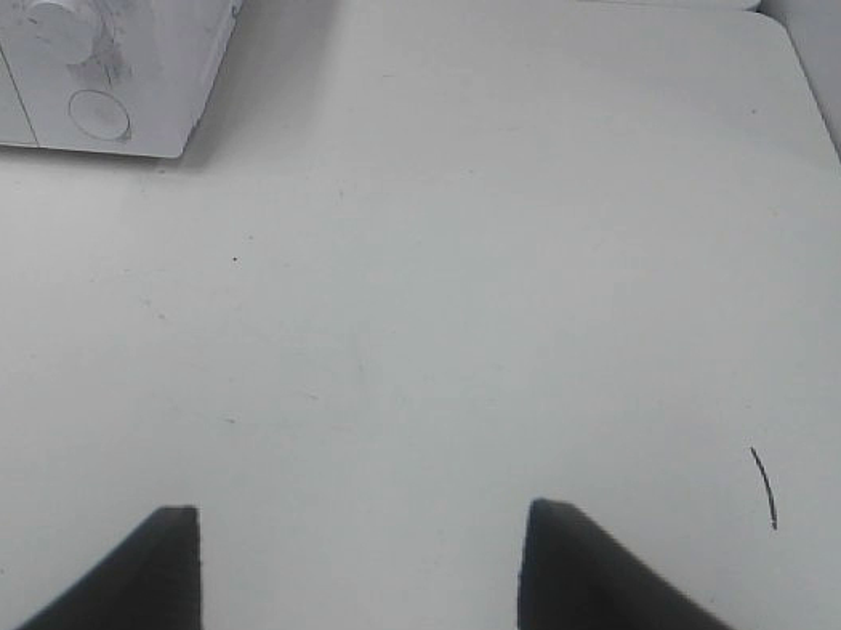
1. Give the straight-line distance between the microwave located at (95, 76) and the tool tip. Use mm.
Around 414 mm.
